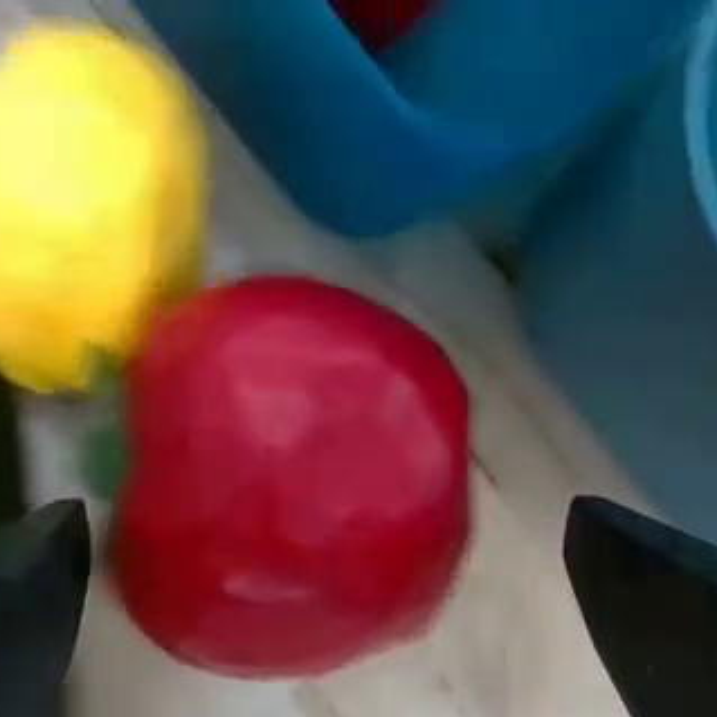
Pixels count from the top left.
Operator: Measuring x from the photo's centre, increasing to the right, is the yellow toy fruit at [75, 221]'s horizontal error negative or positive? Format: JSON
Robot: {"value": "negative"}
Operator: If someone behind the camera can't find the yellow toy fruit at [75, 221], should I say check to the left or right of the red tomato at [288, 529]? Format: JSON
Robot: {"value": "left"}
